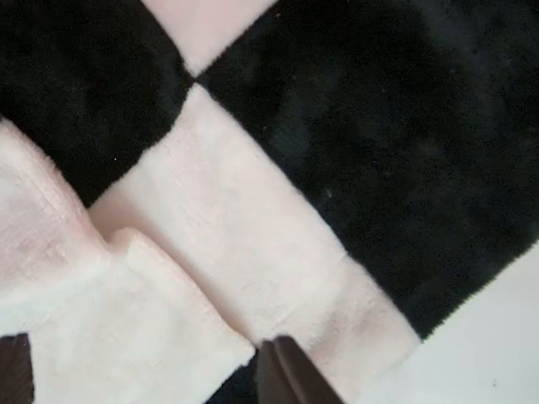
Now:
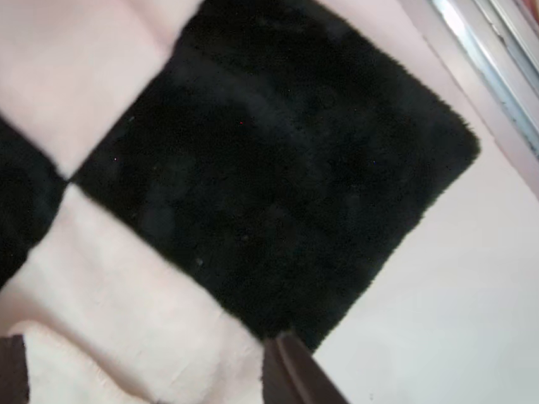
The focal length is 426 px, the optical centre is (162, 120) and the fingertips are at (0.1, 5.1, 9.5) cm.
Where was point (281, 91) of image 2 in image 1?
[461, 3]
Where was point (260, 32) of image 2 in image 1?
out of view
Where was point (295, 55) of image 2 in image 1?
out of view
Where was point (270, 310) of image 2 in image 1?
[403, 261]
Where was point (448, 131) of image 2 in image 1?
out of view
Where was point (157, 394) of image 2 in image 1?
[259, 334]
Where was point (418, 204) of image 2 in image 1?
out of view
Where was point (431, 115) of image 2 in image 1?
out of view
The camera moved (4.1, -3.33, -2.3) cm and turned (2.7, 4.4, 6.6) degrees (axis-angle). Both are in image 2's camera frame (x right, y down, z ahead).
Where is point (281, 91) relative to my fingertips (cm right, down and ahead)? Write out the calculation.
Same point in image 1: (461, 3)
Lens distortion: small
Without the rotation = (461, 3) rotated by (-2.7, -4.4, -6.6) degrees = (398, 0)
Shift in x = 398 - 281 = 117 px
Pixels from centre = 398 - 162 = 236 px
Depth = (focal length * move right - pixels from centre * move ahead) / shift = (426 * 4.1 - 236 * (-2.3)) / 117 = (1746.6 - (-542.8)) / 117 = 2289.4 / 117 = 19.6 cm
Right of the camera = (x - centre x) * depth / focal length = (281 - 162) * 19.6 / 426 = 5.5 cm
Down from the camera = (y - centre y) * depth / focal length = (91 - 120) * 19.6 / 426 = -1.3 cm
From the fingertips = (right, down, depth) - fingertips = (5.5, -1.3, 19.6) - (0.1, 5.1, 9.5) = (5.4, -6.4, 10.1) cm
If I closed now, would that point be between the fingertips? no
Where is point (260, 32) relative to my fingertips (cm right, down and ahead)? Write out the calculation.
Same point in image 1: out of view, so can't triangulate
Estimated depth ~ 18.9 cm
Right of the camera ~ 4.3 cm
Down from the camera ~ -3.6 cm
From the fingertips = (right, down, depth) - fingertips = (4.3, -3.6, 18.9) - (0.1, 5.1, 9.5) = (4.2, -8.7, 9.4) cm
If I closed now, would that point be between the fingertips? no
